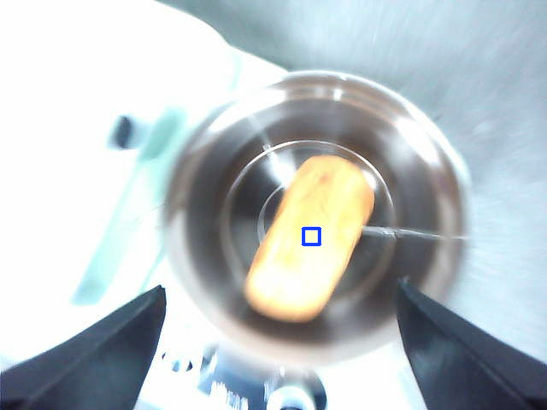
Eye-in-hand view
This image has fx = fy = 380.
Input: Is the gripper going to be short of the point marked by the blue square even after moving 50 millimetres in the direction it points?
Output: yes
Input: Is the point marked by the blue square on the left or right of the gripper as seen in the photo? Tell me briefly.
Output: I'd say right.
